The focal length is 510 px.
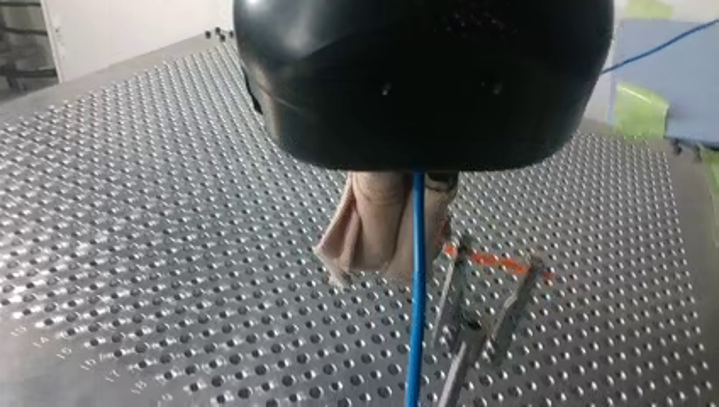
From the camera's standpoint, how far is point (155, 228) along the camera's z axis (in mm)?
459

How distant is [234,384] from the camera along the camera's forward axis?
33.5 centimetres

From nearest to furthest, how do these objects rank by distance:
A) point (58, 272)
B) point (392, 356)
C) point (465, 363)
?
point (465, 363) < point (392, 356) < point (58, 272)

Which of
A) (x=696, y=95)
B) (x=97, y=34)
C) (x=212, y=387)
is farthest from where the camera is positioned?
(x=97, y=34)

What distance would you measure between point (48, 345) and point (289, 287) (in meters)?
0.169

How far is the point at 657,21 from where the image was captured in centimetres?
107.5

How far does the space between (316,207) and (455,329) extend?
0.998 feet

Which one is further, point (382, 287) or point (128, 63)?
point (128, 63)

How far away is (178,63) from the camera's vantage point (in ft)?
2.576

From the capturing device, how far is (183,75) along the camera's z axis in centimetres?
74.9

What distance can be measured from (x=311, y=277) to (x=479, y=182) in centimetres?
25.9

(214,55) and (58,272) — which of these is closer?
(58,272)

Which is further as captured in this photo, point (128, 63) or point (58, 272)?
point (128, 63)

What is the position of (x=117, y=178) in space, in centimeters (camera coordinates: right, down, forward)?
(-24.7, -4.0, 51.6)

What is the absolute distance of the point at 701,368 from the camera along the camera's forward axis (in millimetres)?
391

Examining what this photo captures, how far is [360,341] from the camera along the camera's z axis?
0.377 metres

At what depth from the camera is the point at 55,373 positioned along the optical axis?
12.84 inches

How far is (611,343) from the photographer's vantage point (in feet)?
1.327

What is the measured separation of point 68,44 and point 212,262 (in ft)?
6.090

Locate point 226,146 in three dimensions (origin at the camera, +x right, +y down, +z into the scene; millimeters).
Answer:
(-160, -84, 593)

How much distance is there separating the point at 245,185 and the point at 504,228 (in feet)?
0.886

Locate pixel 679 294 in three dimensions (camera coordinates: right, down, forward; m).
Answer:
(0.280, 0.067, 0.462)

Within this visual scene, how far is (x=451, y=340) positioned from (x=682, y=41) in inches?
40.12
